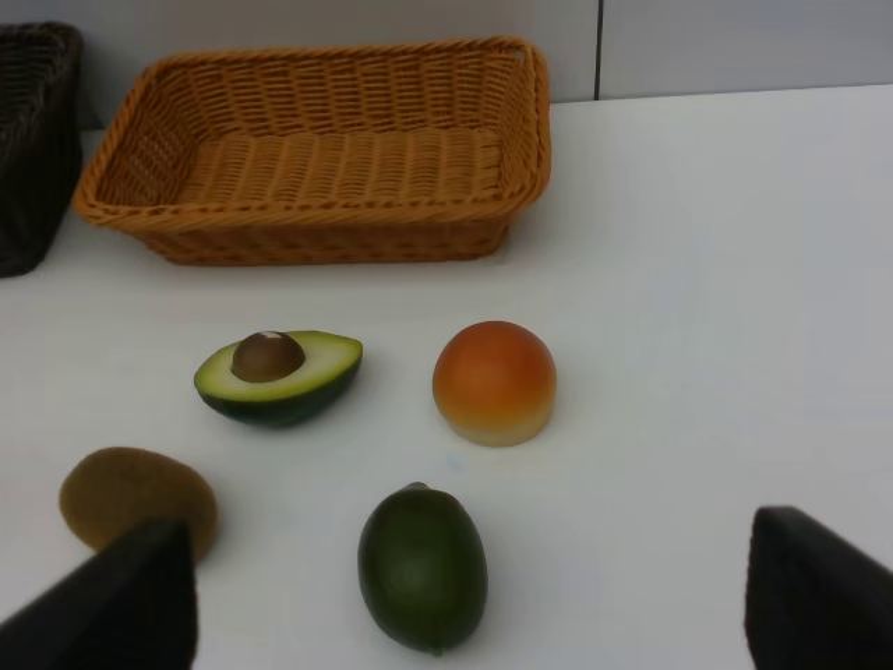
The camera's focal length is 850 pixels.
**Which side of the brown kiwi located at (122, 487), left or right from the camera's view, can a gripper come in from sideways with no risk of bumping the avocado located at (420, 557)?**
Left.

**Stitching this image onto the right end of a panorama, would the brown kiwi located at (122, 487) sit nearer the stitch line than the far edge?**
Yes.

